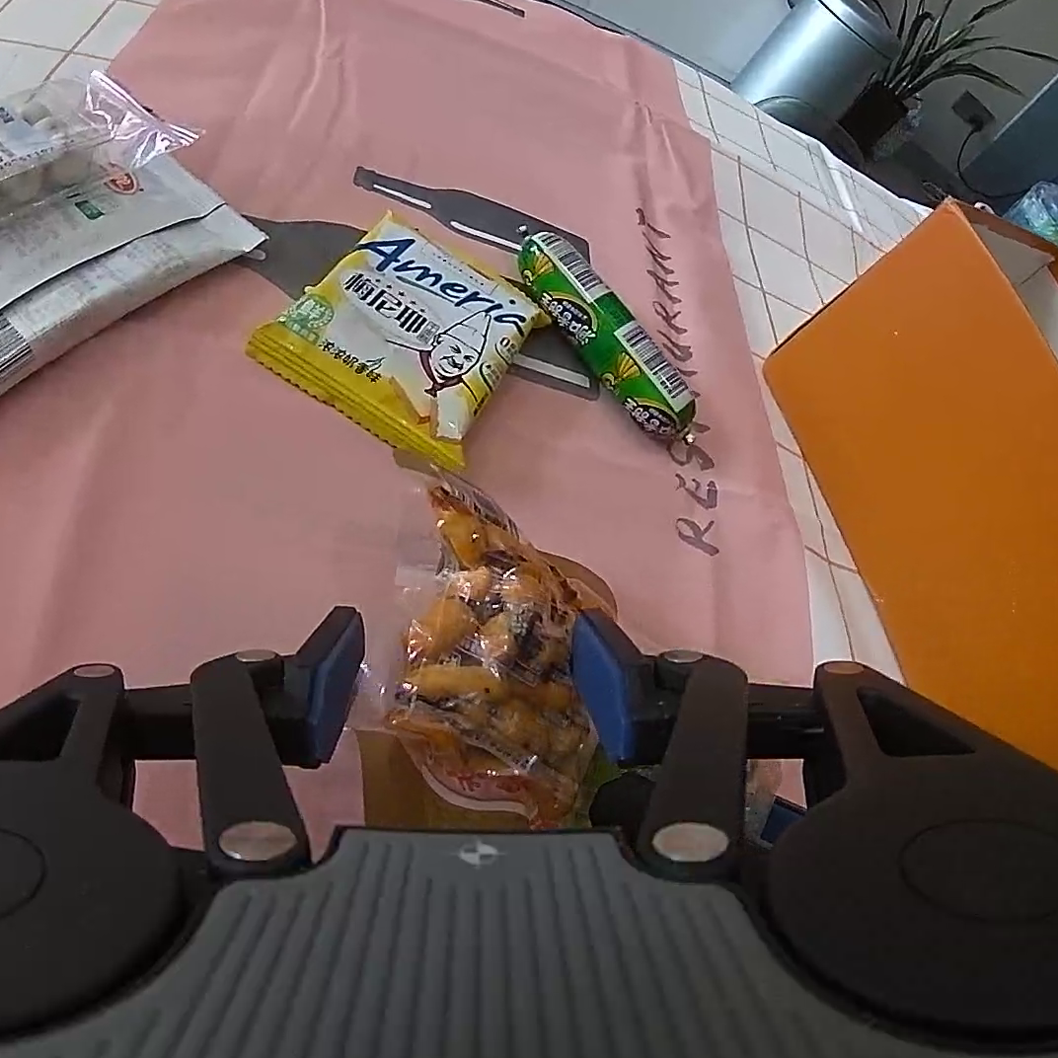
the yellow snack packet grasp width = 6.0 cm
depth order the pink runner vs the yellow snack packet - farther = The yellow snack packet
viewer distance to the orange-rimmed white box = 21.8 cm
